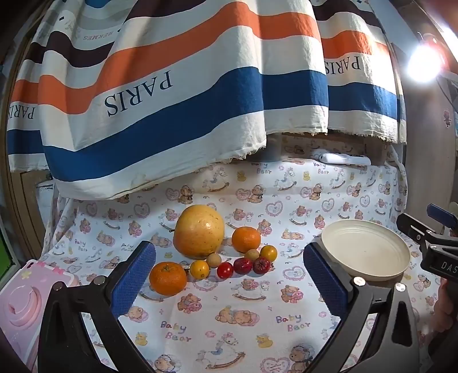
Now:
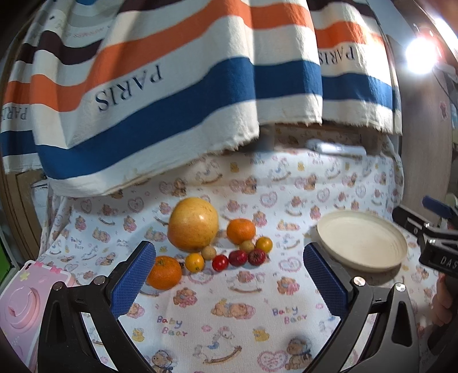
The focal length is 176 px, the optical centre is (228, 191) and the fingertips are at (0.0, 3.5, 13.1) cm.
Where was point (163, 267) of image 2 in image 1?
[169, 273]
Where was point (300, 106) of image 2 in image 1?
[307, 117]
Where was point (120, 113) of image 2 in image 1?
[129, 119]
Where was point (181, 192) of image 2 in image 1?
[188, 199]
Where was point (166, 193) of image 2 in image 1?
[172, 199]
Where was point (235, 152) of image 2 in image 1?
[242, 160]
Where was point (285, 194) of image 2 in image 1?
[291, 204]
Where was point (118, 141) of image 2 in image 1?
[126, 146]
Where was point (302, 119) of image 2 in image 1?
[309, 129]
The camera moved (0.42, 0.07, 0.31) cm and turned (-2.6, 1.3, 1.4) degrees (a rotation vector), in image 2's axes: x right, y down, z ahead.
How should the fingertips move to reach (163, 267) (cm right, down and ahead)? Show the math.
Match in image 1: (169, 273)
Lens distortion: too large to triangulate
Depth ≈ 19.3 cm
Right of the camera ≈ -8.0 cm
Down from the camera ≈ 9.4 cm
Offset = (right, down, depth) − fingertips = (-8.0, 9.4, 19.3) − (0.0, 3.5, 13.1) = (-8.0, 5.9, 6.2) cm
Between the fingers? no
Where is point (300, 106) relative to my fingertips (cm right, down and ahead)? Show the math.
Match in image 1: (307, 117)
Lens distortion: too large to triangulate
Depth ≈ 24.2 cm
Right of the camera ≈ 11.7 cm
Down from the camera ≈ -13.6 cm
Offset = (right, down, depth) − fingertips = (11.7, -13.6, 24.2) − (0.0, 3.5, 13.1) = (11.7, -17.1, 11.1) cm
Between the fingers? no
